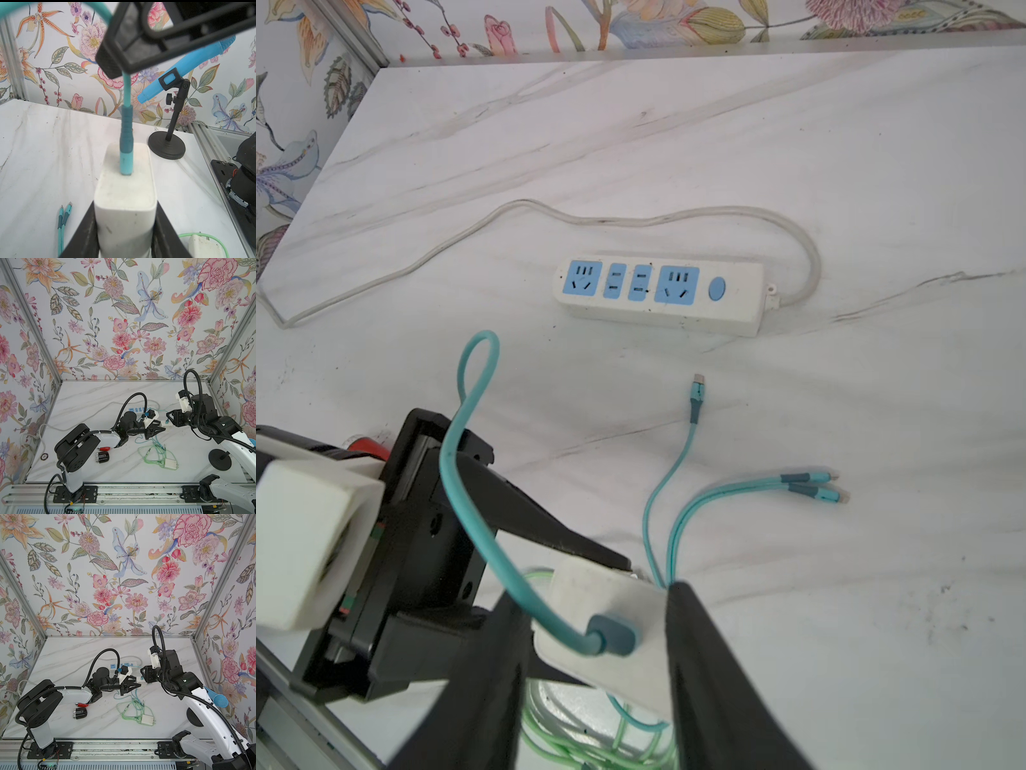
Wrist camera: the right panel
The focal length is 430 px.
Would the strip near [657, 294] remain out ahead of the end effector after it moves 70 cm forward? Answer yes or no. No
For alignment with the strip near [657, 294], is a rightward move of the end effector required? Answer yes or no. Yes
